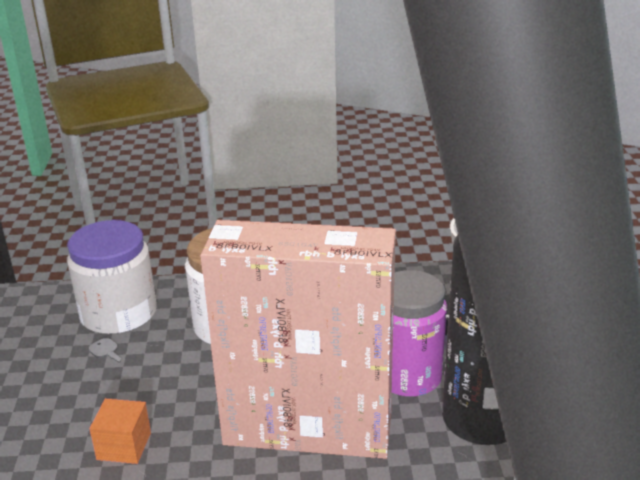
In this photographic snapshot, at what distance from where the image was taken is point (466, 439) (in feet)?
2.552

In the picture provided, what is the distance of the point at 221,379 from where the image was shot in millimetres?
740

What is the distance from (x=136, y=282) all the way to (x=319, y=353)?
27.5 cm

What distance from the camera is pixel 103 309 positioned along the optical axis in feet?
2.954

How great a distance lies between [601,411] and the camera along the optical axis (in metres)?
0.372

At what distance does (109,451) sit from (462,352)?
12.64 inches

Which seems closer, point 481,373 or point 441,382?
point 481,373

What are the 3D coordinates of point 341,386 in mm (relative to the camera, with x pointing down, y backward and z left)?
(123, -725, -18)

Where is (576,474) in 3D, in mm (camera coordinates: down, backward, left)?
(106, -389, -115)

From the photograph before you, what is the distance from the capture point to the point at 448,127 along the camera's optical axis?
1.087ft

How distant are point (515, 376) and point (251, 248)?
0.337 meters

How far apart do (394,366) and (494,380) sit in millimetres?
411

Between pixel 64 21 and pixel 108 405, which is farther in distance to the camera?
pixel 64 21

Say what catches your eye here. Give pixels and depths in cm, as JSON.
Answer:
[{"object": "key", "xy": [104, 349], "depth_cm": 89.9}, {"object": "block", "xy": [120, 431], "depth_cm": 74.7}]

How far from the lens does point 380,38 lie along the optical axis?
11.447 ft

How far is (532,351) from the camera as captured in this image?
14.29 inches

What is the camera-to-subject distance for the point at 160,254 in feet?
8.959
